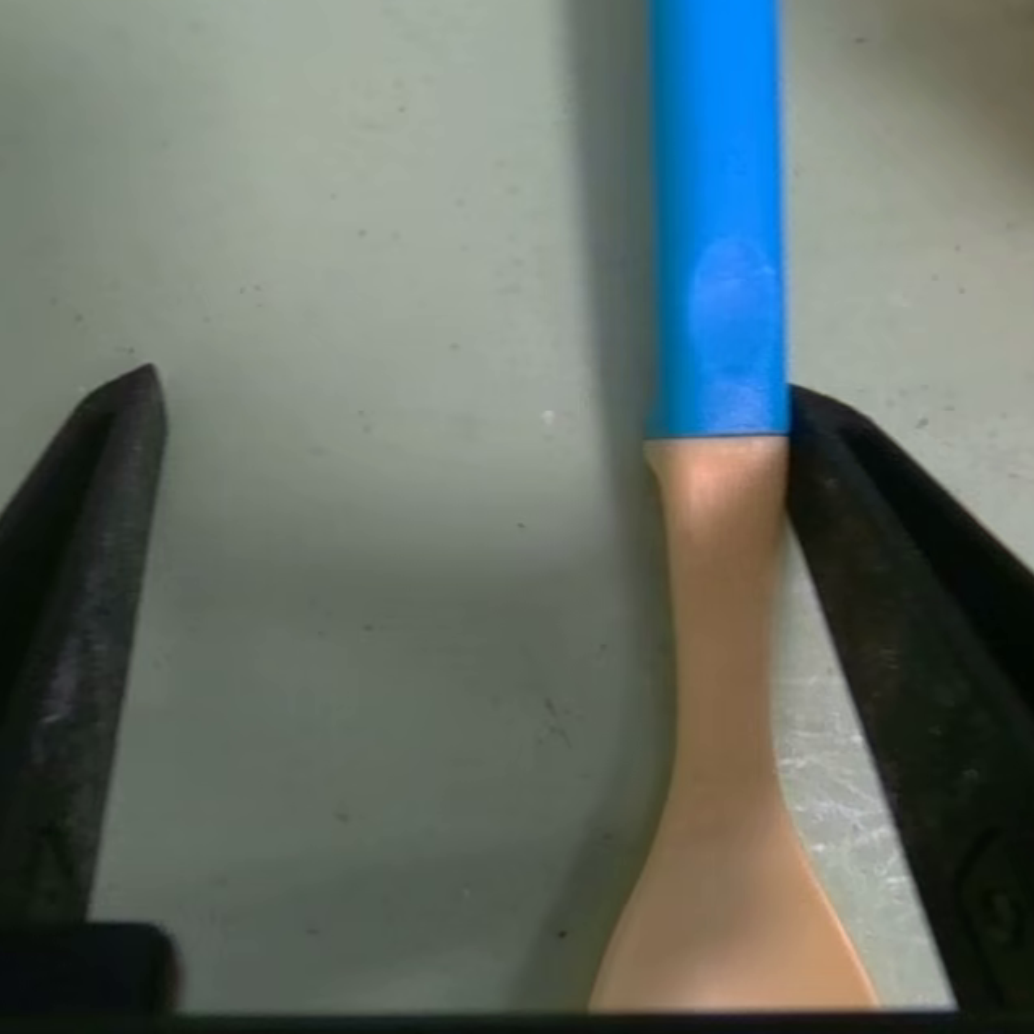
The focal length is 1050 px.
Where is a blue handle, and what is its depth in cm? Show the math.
Position in the image: (715, 273)
Opposite edges: (653, 151), (782, 151)
Apparent size = 782 - 653 = 129 px
Physical size ~ 1.3 cm
Distance from the camera = focal length * physical size / apparent size = 1050 * 1.3 / 129 = 10.6 cm
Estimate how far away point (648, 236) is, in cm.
12.3
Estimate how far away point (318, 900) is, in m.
0.119
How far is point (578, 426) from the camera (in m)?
0.122
